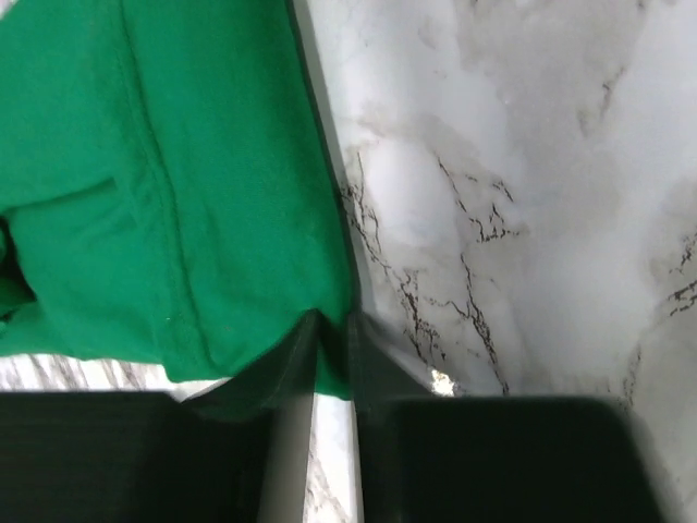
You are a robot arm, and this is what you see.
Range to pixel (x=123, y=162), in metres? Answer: Close to 0.165 m.
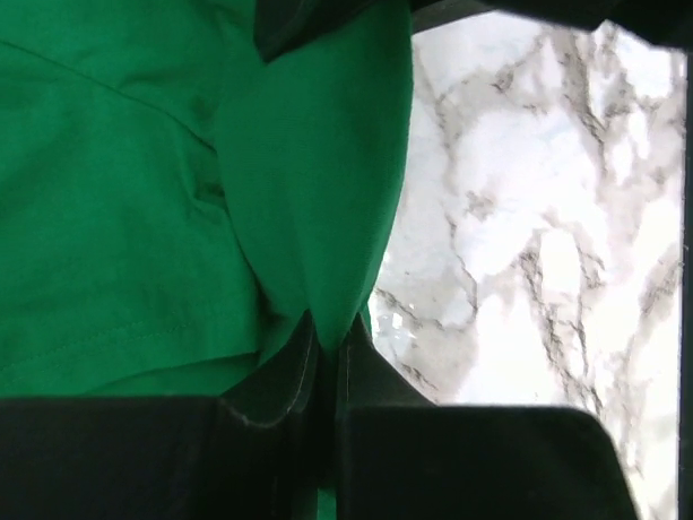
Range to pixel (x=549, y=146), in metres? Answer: Close to 0.226 m.
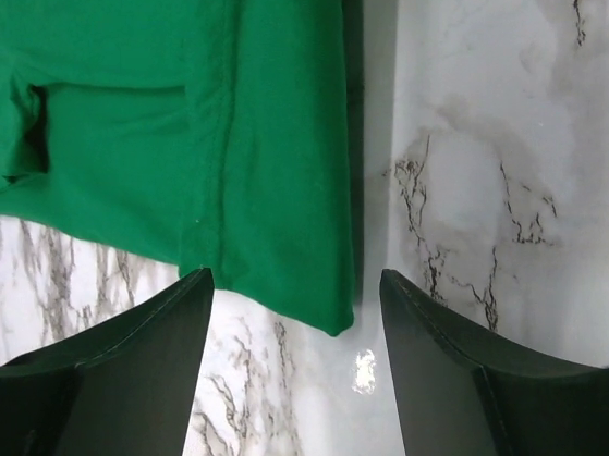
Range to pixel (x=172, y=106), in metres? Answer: Close to 0.229 m.
